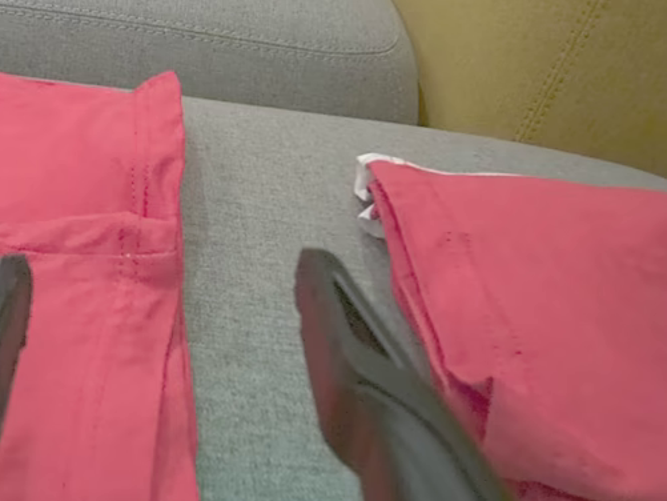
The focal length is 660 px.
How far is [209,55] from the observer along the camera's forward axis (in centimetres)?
44.6

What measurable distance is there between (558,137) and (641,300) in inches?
12.09

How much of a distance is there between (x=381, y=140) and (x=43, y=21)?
0.838ft

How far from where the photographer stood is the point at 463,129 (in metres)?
0.522

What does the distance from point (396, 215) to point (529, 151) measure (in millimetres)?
181

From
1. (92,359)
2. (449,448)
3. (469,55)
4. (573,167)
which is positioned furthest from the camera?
(469,55)

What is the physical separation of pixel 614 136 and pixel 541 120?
43 millimetres

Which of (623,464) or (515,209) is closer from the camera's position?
(623,464)

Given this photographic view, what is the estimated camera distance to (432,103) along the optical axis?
551mm

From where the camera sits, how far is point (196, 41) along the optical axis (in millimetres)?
442

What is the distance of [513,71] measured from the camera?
1.567 ft

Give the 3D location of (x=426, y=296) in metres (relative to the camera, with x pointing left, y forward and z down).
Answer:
(-0.022, 0.173, 0.011)

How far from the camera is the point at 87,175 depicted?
19.0cm

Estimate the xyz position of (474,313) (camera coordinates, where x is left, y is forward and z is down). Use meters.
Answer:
(-0.032, 0.169, 0.015)

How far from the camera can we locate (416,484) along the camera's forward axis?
7.3 centimetres

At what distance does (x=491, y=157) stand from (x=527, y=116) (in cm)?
15.9

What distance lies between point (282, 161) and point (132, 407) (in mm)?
153

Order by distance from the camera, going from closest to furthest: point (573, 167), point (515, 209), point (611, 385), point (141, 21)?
point (611, 385)
point (515, 209)
point (573, 167)
point (141, 21)

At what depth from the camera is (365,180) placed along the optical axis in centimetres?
25.3

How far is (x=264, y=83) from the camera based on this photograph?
1.513 ft

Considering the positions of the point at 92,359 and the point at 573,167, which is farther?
the point at 573,167

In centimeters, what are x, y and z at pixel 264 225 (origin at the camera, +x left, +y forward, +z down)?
(2.3, 22.1, -0.8)

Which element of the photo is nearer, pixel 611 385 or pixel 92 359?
pixel 92 359
